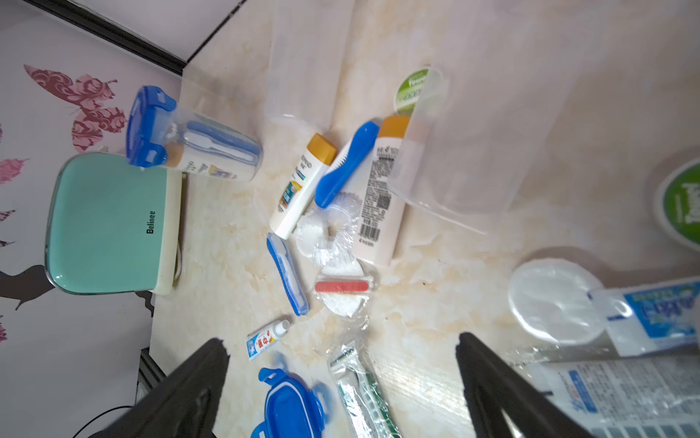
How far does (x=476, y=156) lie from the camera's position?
18.6cm

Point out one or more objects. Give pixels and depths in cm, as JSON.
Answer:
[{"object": "blue clip lid", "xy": [151, 126], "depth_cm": 26.0}]

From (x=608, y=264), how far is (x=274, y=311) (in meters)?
0.311

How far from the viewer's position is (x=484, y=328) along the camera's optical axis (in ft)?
0.558

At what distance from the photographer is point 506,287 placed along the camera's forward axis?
0.541 feet

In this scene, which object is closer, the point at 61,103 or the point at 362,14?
the point at 362,14

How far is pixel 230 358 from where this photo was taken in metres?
0.369

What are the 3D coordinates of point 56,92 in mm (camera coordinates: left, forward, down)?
(629, 539, -243)

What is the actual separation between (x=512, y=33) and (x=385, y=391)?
0.925 feet

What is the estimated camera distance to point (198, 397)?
75 mm

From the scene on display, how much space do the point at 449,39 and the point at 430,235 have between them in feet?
0.517

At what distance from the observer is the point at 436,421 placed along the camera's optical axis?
183 millimetres

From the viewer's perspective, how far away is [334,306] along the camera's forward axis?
248mm

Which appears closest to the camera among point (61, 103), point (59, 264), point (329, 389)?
point (329, 389)

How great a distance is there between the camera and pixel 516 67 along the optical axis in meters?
0.176

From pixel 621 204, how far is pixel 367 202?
15.5 cm

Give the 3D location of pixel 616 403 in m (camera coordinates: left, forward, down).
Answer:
(-0.134, 0.119, 0.087)

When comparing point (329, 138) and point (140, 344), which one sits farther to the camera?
point (140, 344)
